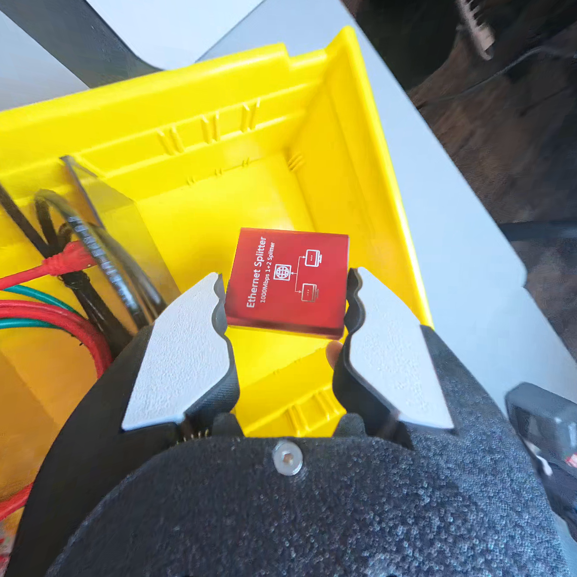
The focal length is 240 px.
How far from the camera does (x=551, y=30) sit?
3.389ft

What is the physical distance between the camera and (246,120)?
0.140 metres

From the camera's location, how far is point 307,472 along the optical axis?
0.047m

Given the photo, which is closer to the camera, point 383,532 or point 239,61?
point 383,532

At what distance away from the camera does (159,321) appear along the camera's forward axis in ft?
0.297

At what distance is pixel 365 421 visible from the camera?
0.069 m

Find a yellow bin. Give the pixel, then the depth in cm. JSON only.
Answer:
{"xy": [218, 109], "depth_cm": 12.4}

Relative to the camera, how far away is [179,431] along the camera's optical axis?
0.061 meters

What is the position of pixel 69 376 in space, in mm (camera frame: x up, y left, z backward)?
(-69, 173, -191)

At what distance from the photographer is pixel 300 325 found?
0.406 ft

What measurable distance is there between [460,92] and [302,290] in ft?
4.672

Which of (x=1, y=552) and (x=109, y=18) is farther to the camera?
(x=109, y=18)

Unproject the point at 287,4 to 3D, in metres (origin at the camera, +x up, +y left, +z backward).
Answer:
(0.228, 0.001, -0.194)

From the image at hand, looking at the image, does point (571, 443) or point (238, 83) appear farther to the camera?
point (571, 443)

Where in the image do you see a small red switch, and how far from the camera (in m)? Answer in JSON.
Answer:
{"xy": [287, 281], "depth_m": 0.128}

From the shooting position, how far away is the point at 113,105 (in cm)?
9.6

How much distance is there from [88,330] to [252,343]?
0.121 meters

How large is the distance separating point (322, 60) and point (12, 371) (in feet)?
0.943

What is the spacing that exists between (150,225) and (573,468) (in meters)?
0.729
